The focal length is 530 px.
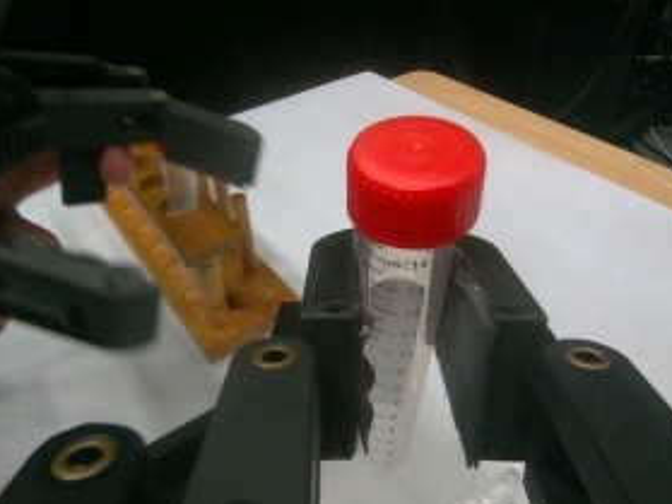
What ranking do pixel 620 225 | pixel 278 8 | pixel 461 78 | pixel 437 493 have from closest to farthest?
1. pixel 437 493
2. pixel 620 225
3. pixel 278 8
4. pixel 461 78

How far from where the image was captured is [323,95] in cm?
61.5

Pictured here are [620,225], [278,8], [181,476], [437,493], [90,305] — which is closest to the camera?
[181,476]

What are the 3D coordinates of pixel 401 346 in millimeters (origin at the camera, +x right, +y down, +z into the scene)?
(11, 16, 91)

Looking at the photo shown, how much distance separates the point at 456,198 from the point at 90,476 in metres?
0.05

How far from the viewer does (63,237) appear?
0.42 m

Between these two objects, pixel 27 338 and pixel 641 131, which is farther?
pixel 641 131

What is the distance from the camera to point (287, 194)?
0.46 m

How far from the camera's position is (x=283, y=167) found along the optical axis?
1.610ft

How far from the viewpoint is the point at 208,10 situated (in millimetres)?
1125

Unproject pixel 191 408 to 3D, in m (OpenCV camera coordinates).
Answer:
(-0.080, 0.087, 0.294)

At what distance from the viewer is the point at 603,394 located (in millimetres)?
60

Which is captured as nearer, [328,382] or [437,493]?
[328,382]

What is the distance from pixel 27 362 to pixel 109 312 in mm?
244

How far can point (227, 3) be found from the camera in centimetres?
114.4

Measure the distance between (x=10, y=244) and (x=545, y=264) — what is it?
13.18 inches

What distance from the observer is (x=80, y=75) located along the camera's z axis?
0.674 ft

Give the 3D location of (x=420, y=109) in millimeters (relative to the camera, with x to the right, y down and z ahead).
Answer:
(94, -157, 575)

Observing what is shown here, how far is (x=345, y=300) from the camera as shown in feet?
0.24

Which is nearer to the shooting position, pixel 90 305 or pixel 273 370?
pixel 273 370

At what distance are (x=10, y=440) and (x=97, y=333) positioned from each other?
0.678 ft

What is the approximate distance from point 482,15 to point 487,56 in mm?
120

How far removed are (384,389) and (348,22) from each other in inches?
56.74
